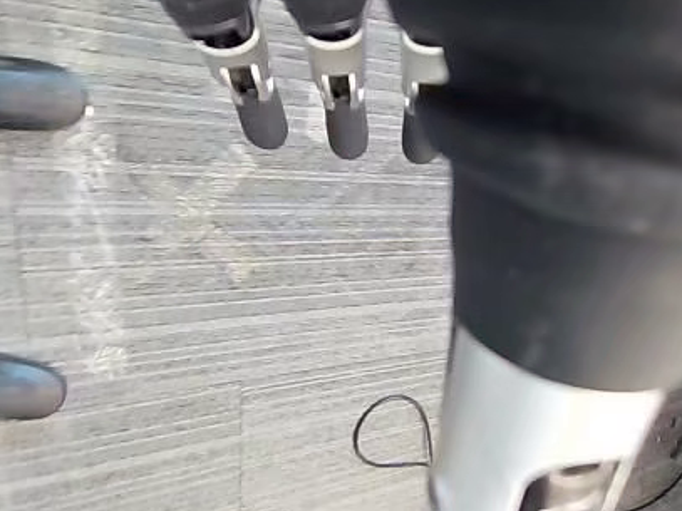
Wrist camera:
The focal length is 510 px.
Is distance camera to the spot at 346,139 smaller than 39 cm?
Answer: Yes
